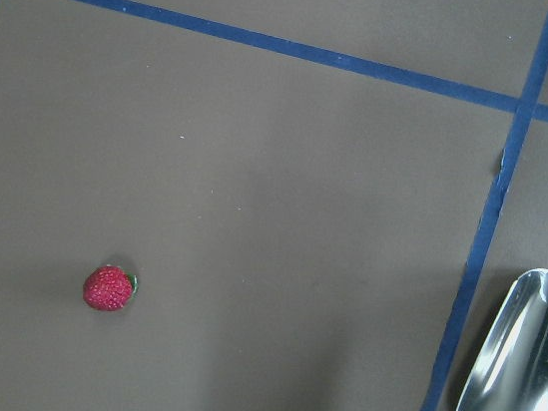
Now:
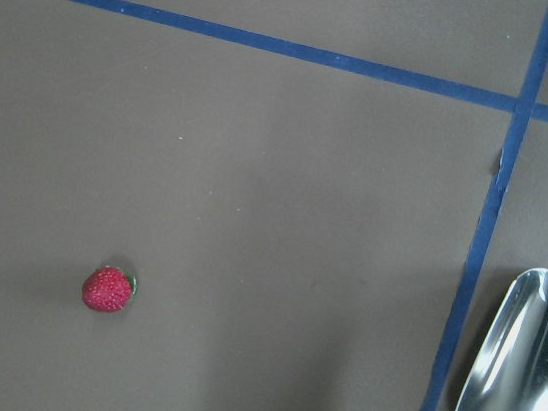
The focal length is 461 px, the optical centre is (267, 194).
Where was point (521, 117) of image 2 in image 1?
[523, 117]
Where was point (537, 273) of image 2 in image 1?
[538, 274]
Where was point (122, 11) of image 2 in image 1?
[124, 10]
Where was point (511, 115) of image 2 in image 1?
[513, 115]
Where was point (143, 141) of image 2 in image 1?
[144, 140]
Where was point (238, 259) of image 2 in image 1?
[238, 259]
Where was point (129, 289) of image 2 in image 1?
[129, 288]
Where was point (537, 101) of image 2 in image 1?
[539, 102]
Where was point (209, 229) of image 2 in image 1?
[209, 229]
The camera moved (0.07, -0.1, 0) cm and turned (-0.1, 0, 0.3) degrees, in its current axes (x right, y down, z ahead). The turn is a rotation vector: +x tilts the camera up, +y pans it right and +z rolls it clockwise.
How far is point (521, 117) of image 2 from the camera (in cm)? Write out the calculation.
In image 1: (523, 117)
Lens distortion: small
Corrected for the turn = (523, 117) rotated by (0.1, 0, -0.3) degrees = (523, 115)
Disparity in x = 523 − 521 = 2 px, too small to triangulate
Depth by eye ≈ 29.2 cm
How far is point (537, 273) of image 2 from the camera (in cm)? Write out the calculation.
In image 1: (538, 274)
Lens distortion: small
Corrected for the turn = (538, 274) rotated by (0.1, 0, -0.3) degrees = (538, 272)
Disparity in x = 538 − 537 = 1 px, too small to triangulate
Depth by eye ≈ 27.9 cm
